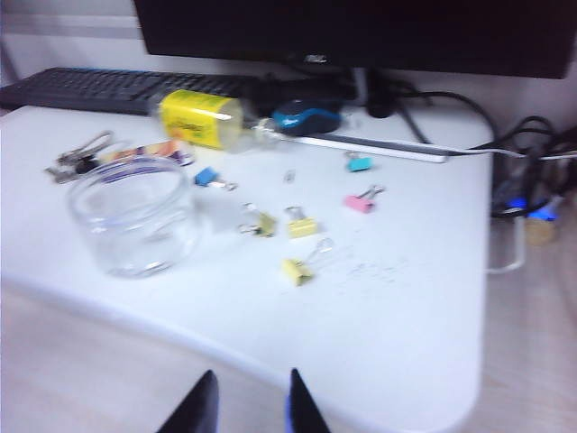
Q: how much to nudge the hand left or right for the box near (136, 216)
Reply in plain English.
A: 131mm left or so.
Q: In the approach direction, what's the distance between the fingertips and the box near (136, 216)? Reply in plain English.
A: Close to 235mm.
Q: Find: distance between gripper tips and the clips near (263, 224). Reply in plain English.
A: approx 304mm
